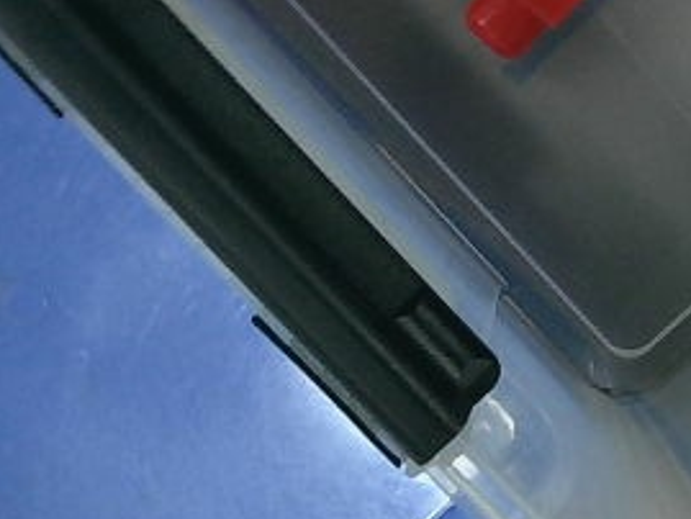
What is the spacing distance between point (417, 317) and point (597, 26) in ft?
0.627

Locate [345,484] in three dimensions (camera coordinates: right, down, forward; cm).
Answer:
(0.1, 8.8, 47.7)

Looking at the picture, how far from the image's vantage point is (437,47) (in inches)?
17.56

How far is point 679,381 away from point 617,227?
65 mm

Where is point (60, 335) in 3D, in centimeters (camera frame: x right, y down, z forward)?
(-10.8, 2.9, 47.7)

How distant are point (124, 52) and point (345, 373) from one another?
0.094 metres

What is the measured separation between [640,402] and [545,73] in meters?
0.134

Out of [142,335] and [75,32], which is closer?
[75,32]

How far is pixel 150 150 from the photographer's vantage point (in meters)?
0.290

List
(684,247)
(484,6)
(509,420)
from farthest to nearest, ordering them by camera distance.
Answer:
(684,247), (484,6), (509,420)

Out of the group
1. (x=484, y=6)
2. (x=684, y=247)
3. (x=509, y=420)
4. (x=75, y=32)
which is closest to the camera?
(x=75, y=32)

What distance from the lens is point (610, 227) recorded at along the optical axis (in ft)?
1.479

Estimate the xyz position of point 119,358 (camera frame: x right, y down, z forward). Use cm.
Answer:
(-8.6, 3.8, 47.6)

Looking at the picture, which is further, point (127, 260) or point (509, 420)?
point (127, 260)

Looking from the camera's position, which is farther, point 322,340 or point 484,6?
point 484,6

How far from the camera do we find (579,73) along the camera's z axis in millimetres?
443

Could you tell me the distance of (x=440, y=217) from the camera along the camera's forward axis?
0.455 meters

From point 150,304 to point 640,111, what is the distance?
203 millimetres

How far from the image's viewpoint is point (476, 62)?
446mm

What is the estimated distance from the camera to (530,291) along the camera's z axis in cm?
45.8

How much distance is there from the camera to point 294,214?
29.4cm

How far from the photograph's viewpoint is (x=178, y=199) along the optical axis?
292 mm

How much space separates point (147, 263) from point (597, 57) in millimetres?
189
